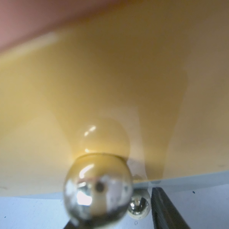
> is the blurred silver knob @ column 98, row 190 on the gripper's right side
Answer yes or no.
No
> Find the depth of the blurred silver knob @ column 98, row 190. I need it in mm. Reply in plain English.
Seen from the camera, the blurred silver knob @ column 98, row 190 lies at a depth of 56 mm.
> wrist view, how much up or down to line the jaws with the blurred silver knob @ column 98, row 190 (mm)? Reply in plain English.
Aligning the fingers with the blurred silver knob @ column 98, row 190, as seen in the wrist camera, takes a vertical move of 37 mm up.
